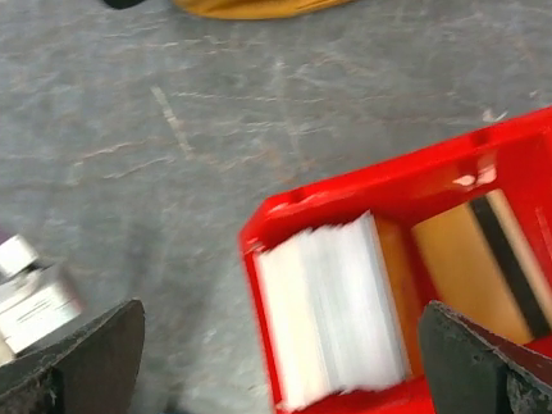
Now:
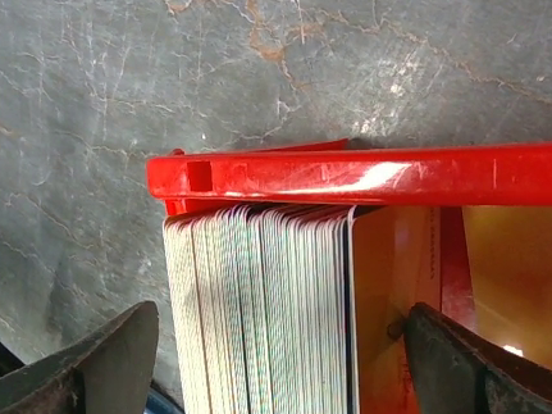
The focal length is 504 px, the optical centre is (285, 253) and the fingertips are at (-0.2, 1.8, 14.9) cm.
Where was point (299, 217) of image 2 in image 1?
[338, 224]
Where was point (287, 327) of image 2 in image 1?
[345, 290]
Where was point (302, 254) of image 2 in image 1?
[345, 243]
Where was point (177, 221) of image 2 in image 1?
[266, 250]
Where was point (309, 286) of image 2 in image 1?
[353, 261]
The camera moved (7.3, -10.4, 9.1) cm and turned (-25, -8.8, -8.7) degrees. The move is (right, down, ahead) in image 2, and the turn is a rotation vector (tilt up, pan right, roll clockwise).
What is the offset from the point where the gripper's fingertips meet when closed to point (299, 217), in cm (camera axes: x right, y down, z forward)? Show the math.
In image 1: (338, 224)
Lens distortion: small
Corrected for the turn = (338, 224) rotated by (25, 8.8, 8.7) degrees = (455, -6)
Shift in y = -6 - 217 = -223 px
Pixels from centre = -6 - 253 = -259 px
Depth = (focal length · move down - pixels from centre · move ahead) / shift = (504 · (-10.4) - (-259) · 9.1) / (-223) = (-5241.6 - (-2356.9)) / (-223) = -2884.7 / (-223) = 12.9 cm
Right of the camera = (x - centre x) · depth / focal length = (299 - 285) · 12.9 / 504 = 0.4 cm
Down from the camera = (y - centre y) · depth / focal length = (217 - 253) · 12.9 / 504 = -0.9 cm
Offset = (right, down, depth) - fingertips = (0.4, -0.9, 12.9) - (-0.2, 1.8, 14.9) = (0.6, -2.7, -2.0) cm
Between the fingers? no
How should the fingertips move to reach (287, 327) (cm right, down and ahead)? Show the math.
In image 1: (345, 290)
Lens distortion: small
Corrected for the turn = (345, 290) rotated by (25, 8.8, 8.7) degrees = (444, 76)
Shift in y = 76 - 327 = -251 px
Pixels from centre = 76 - 253 = -177 px
Depth = (focal length · move down - pixels from centre · move ahead) / shift = (504 · (-10.4) - (-177) · 9.1) / (-251) = (-5241.6 - (-1610.7)) / (-251) = -3630.9 / (-251) = 14.5 cm
Right of the camera = (x - centre x) · depth / focal length = (287 - 285) · 14.5 / 504 = 0.1 cm
Down from the camera = (y - centre y) · depth / focal length = (327 - 253) · 14.5 / 504 = 2.1 cm
Offset = (right, down, depth) - fingertips = (0.1, 2.1, 14.5) - (-0.2, 1.8, 14.9) = (0.3, 0.3, -0.4) cm
Between the fingers? yes
